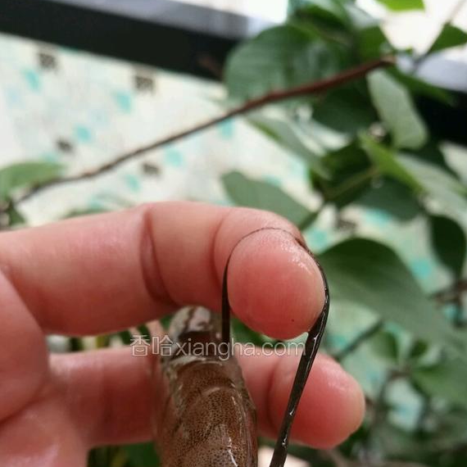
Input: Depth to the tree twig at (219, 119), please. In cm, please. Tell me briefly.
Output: The camera is separated from the tree twig at (219, 119) by 30.3 cm.
